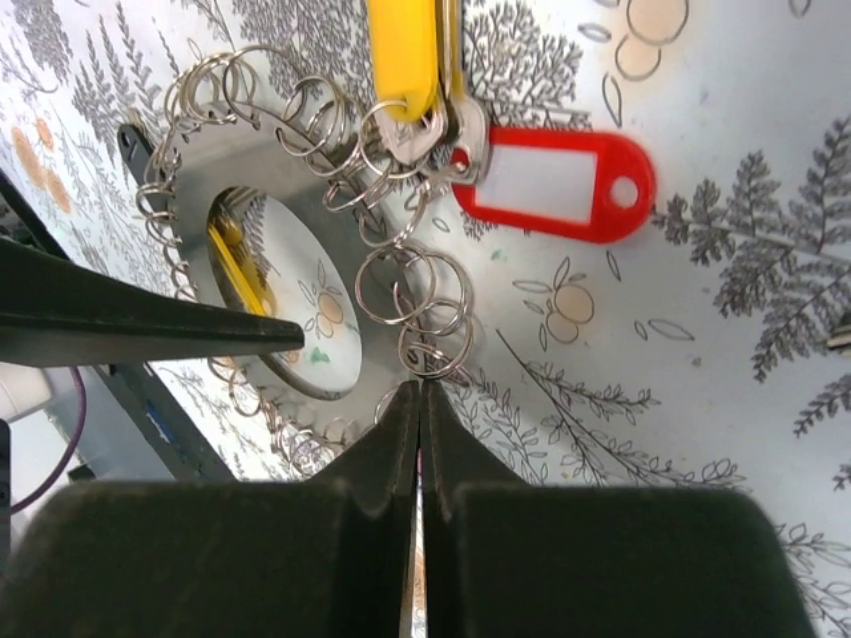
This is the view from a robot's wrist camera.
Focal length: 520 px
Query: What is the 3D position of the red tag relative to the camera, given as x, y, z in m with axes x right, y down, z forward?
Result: (0.036, -0.033, 0.103)
